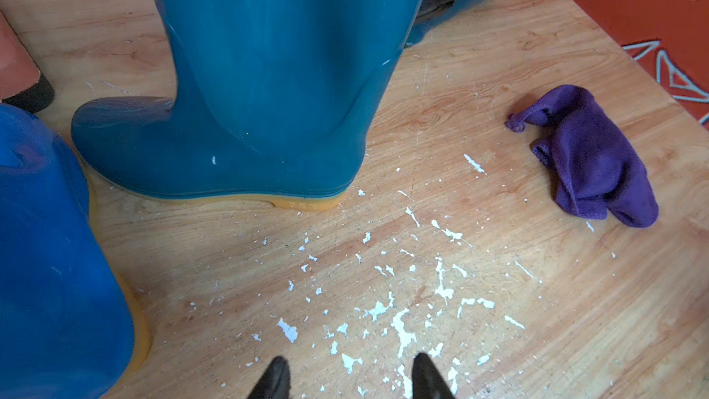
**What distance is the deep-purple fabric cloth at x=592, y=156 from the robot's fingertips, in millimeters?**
about 354 millimeters

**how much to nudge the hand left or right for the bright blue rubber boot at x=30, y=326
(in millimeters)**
left by 138 millimeters

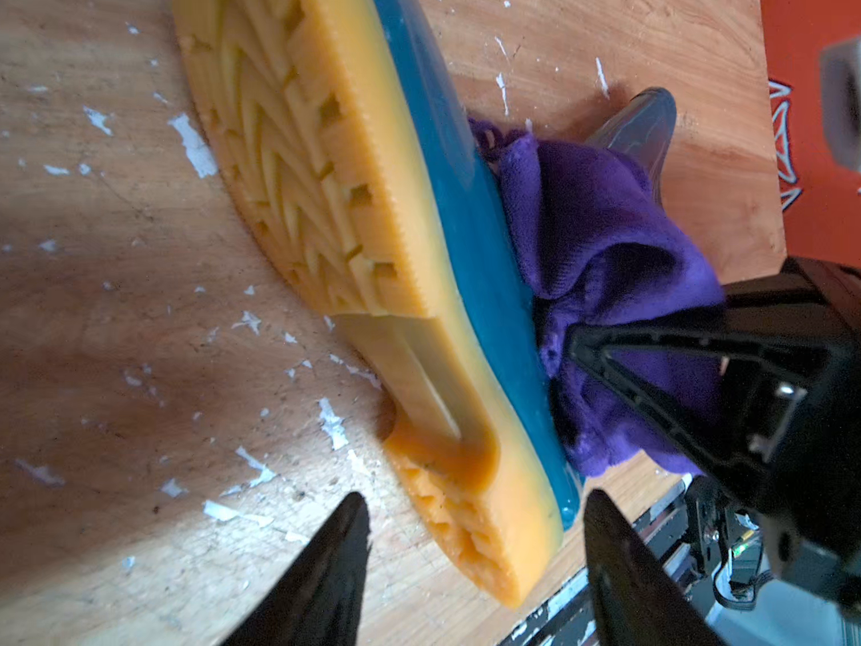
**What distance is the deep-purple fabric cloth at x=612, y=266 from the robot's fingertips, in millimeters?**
about 89 millimeters

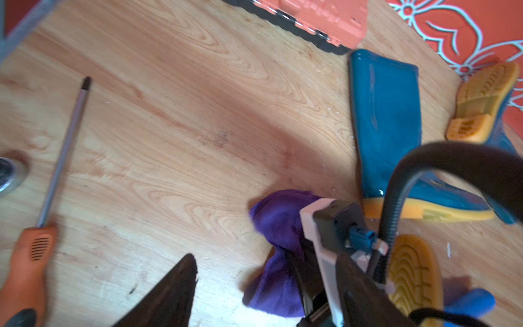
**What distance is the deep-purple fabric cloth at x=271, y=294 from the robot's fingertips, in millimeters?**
about 178 millimeters

